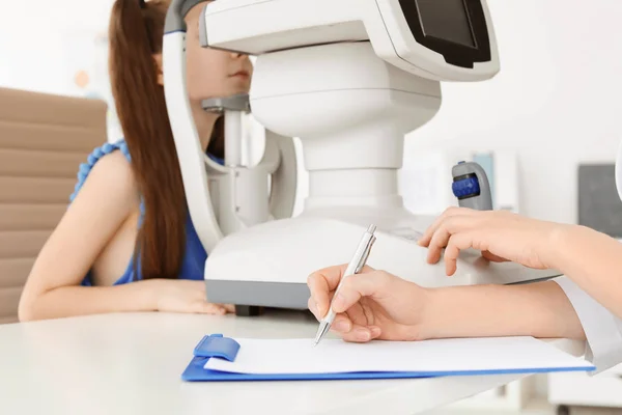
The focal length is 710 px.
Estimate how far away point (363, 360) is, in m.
0.50
